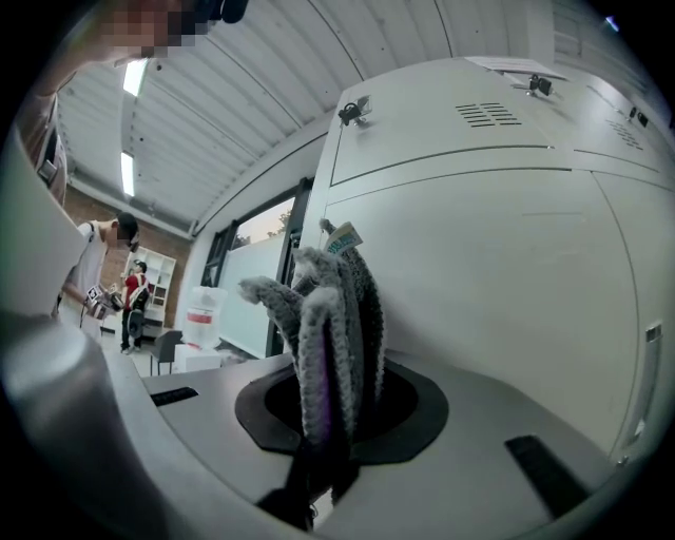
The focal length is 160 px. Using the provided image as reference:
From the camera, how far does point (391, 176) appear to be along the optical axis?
0.462 ft

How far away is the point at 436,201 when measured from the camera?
0.366 ft

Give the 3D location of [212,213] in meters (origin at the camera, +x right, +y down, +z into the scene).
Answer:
(-2.339, -0.986, 2.323)

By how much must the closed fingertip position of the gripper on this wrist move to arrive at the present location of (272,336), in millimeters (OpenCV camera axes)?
(-553, 500, 1057)

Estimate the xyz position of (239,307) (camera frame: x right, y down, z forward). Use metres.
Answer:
(-1.201, 0.461, 1.656)

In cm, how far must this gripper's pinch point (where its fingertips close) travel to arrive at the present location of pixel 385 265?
6.9

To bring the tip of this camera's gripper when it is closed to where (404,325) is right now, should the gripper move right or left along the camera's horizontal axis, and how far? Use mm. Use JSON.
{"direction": "right", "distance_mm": 49}

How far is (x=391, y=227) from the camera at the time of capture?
0.412 feet

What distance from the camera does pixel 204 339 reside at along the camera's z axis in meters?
0.884

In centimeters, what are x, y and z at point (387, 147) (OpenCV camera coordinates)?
(5.3, -14.2, 15.7)

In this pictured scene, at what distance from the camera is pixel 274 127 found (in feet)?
4.076

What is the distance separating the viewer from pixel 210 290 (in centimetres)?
100.2

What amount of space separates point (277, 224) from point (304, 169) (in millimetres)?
665

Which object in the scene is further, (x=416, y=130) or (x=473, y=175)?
(x=416, y=130)

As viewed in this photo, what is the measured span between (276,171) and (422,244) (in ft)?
6.372

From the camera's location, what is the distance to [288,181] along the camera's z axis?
164.0cm

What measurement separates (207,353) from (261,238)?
1373 mm

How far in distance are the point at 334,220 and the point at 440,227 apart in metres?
0.099

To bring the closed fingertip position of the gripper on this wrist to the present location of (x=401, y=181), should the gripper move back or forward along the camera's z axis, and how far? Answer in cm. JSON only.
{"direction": "forward", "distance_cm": 2.7}

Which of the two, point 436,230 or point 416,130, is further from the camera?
point 416,130

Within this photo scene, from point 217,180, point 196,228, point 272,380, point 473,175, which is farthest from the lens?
point 196,228

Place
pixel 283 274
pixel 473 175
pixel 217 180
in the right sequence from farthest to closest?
pixel 217 180
pixel 283 274
pixel 473 175

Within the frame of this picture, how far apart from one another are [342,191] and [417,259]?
0.115m

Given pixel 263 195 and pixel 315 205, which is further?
pixel 263 195

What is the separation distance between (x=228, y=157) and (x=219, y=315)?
76.36 inches

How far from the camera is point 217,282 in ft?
7.278

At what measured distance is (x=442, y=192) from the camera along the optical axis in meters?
0.111
